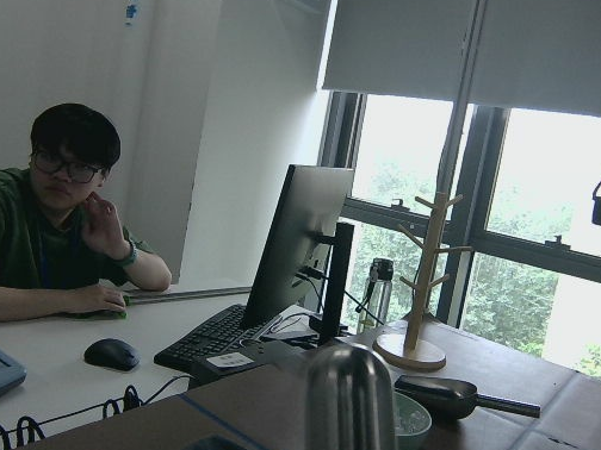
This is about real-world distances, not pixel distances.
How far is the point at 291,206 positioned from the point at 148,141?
1.621 meters

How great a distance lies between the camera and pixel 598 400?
42.21 inches

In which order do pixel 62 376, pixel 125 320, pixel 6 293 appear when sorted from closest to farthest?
pixel 62 376 < pixel 6 293 < pixel 125 320

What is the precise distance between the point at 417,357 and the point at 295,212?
0.379 metres

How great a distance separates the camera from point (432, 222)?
1.135 metres

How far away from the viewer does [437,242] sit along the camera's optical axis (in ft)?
3.721

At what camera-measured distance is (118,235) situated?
54.57 inches

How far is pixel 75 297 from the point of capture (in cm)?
130.3

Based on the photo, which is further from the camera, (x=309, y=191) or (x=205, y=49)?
(x=205, y=49)

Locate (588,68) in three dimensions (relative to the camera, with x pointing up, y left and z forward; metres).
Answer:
(0.643, -1.180, 2.221)

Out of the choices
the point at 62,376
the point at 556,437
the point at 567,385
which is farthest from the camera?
the point at 567,385

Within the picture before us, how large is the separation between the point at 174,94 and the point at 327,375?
2.375 metres

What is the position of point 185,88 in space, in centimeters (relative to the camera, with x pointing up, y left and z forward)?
(58.0, 48.8, 234.7)

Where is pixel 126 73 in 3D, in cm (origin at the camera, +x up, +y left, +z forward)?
(66.1, 75.4, 240.8)

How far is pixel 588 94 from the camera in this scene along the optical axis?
2.226 metres

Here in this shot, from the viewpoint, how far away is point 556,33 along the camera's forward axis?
2.281m

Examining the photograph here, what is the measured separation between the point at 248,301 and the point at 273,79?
1.808 metres

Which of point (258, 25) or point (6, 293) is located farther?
point (258, 25)

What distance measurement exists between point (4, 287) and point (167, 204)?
118.6 cm

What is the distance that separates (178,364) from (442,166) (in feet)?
2.562

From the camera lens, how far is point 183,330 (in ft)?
4.403

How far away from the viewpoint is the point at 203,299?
1.603m

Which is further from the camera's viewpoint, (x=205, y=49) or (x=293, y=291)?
(x=205, y=49)
